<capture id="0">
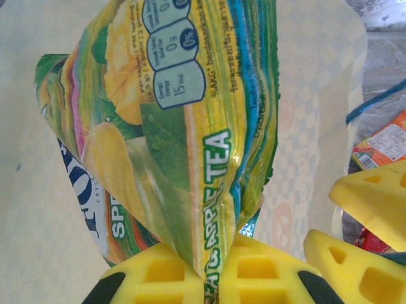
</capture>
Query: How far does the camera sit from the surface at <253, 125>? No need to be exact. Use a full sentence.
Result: Seen from the camera, the surface at <253, 125> lies at a depth of 62 millimetres.
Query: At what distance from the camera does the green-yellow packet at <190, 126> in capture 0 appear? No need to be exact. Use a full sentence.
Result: Along the camera's viewing axis, the green-yellow packet at <190, 126> in capture 0 is 57 millimetres out.
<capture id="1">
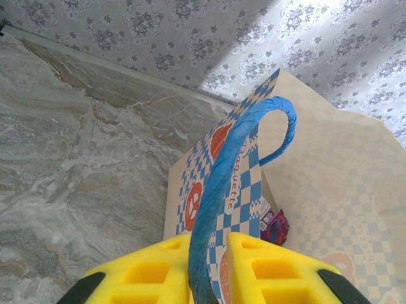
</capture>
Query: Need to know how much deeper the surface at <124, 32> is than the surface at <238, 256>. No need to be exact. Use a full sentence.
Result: The range offset of the surface at <124, 32> beyond the surface at <238, 256> is 381 millimetres.
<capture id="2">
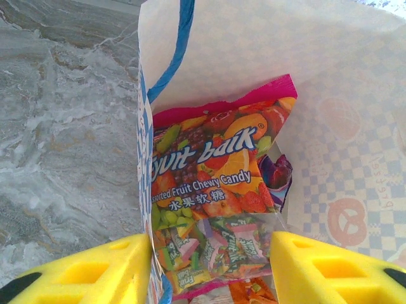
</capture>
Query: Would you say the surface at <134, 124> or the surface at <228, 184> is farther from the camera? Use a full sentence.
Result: Looking at the surface at <134, 124> and the surface at <228, 184>, the one further back is the surface at <134, 124>.
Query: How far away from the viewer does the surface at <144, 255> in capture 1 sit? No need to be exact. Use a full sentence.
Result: Relative to the camera, the surface at <144, 255> in capture 1 sits at a depth of 72 millimetres.
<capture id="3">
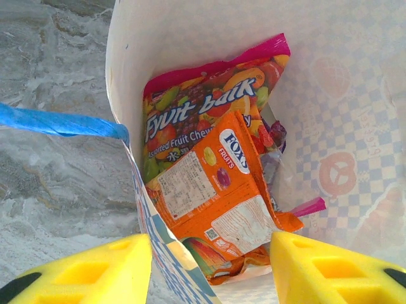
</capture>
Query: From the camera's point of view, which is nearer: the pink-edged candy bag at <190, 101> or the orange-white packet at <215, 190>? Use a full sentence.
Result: Of the pink-edged candy bag at <190, 101> and the orange-white packet at <215, 190>, the one in front from the camera's view is the orange-white packet.
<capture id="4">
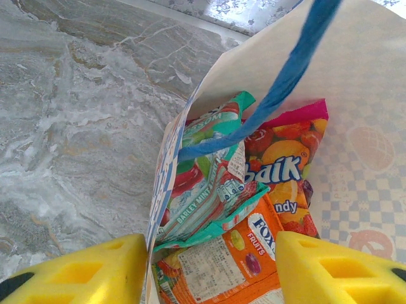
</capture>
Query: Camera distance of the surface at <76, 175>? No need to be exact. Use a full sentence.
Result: In camera coordinates, the surface at <76, 175> has a depth of 313 millimetres.
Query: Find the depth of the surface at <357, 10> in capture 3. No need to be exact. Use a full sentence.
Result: Measured from the camera, the surface at <357, 10> in capture 3 is 231 millimetres away.
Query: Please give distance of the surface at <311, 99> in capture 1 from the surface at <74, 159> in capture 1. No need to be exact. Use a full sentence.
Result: The direct distance between the surface at <311, 99> in capture 1 and the surface at <74, 159> in capture 1 works out to 345 millimetres.
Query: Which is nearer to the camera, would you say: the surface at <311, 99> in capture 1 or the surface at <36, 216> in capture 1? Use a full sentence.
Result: Of the surface at <36, 216> in capture 1 and the surface at <311, 99> in capture 1, the one nearer the lens is the surface at <311, 99> in capture 1.
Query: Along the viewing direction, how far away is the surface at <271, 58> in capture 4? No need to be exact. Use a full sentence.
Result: The z-distance from the camera to the surface at <271, 58> in capture 4 is 185 millimetres.
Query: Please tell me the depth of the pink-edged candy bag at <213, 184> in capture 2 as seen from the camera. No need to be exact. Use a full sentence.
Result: The pink-edged candy bag at <213, 184> in capture 2 lies at roughly 240 millimetres from the camera.
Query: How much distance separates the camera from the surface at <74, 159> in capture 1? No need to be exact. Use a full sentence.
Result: Along the camera's viewing axis, the surface at <74, 159> in capture 1 is 386 millimetres out.
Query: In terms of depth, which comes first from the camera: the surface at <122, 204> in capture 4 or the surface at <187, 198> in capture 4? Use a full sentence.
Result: Looking at the surface at <122, 204> in capture 4 and the surface at <187, 198> in capture 4, the camera sits closer to the surface at <187, 198> in capture 4.
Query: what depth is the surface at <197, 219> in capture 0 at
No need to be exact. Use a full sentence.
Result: Relative to the camera, the surface at <197, 219> in capture 0 sits at a depth of 60 millimetres.
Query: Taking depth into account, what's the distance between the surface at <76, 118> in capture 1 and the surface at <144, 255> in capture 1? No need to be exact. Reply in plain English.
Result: Straight-line distance, the surface at <76, 118> in capture 1 to the surface at <144, 255> in capture 1: 405 millimetres.
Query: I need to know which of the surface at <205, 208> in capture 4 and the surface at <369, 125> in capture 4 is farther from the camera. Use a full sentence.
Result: Measured from the camera, the farther of the surface at <205, 208> in capture 4 and the surface at <369, 125> in capture 4 is the surface at <369, 125> in capture 4.
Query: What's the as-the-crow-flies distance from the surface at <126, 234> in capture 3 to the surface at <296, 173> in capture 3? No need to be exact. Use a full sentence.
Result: The distance of the surface at <126, 234> in capture 3 from the surface at <296, 173> in capture 3 is about 241 millimetres.
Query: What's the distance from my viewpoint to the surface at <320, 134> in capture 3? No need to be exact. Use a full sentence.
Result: The range from the camera to the surface at <320, 134> in capture 3 is 312 millimetres.
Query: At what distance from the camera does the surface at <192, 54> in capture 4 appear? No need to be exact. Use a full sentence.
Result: From where the picture was taken, the surface at <192, 54> in capture 4 is about 408 millimetres away.
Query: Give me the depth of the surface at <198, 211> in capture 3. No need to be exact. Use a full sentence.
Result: From where the picture was taken, the surface at <198, 211> in capture 3 is about 243 millimetres away.
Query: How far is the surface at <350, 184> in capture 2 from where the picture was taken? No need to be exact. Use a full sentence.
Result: From where the picture was taken, the surface at <350, 184> in capture 2 is about 269 millimetres away.
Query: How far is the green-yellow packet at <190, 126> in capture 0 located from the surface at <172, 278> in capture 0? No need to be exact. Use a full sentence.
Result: The real-world distance between the green-yellow packet at <190, 126> in capture 0 and the surface at <172, 278> in capture 0 is approximately 46 millimetres.
